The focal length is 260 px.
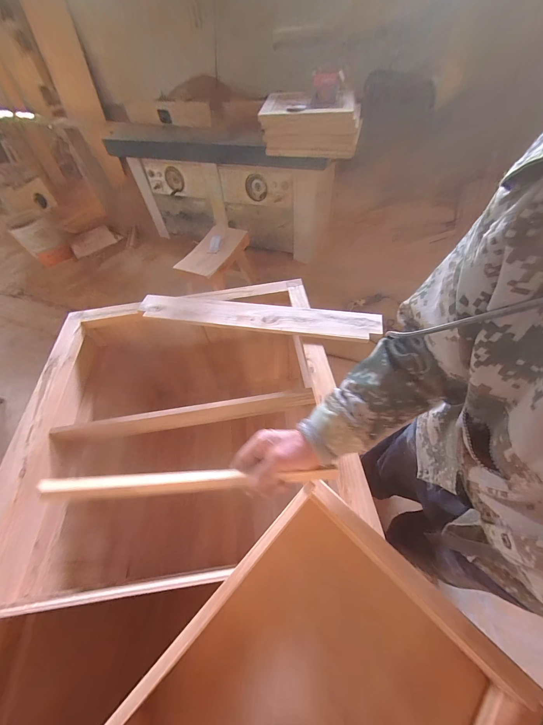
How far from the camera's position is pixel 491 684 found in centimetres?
37.6

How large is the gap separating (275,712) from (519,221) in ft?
2.10

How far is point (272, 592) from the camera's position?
0.44 meters

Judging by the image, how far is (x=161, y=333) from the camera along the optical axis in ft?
3.67

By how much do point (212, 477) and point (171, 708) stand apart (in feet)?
1.04

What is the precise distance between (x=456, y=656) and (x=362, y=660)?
0.14 meters

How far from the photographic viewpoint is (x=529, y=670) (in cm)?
79.6

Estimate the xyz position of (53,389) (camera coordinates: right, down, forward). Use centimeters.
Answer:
(-67.6, 8.5, 80.6)

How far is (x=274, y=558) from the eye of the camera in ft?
1.56

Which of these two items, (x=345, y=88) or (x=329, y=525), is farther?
(x=345, y=88)

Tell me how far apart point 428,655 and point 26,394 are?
2197 mm

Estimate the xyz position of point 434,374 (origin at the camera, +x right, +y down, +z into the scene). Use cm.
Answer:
(20.8, 1.6, 33.3)

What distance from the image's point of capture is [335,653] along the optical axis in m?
0.40

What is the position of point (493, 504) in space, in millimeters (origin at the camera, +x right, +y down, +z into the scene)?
(243, 156, 285)

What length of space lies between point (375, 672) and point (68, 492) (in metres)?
0.52

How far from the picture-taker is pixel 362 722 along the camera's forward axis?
0.37m

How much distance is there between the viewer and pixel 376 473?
80.8 cm

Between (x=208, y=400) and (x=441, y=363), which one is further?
(x=208, y=400)

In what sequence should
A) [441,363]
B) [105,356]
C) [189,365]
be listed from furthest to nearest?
1. [189,365]
2. [105,356]
3. [441,363]

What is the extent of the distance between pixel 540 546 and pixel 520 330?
197mm

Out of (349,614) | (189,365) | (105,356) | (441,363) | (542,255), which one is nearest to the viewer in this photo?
(542,255)

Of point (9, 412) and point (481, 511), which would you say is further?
point (9, 412)

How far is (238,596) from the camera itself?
0.43 m
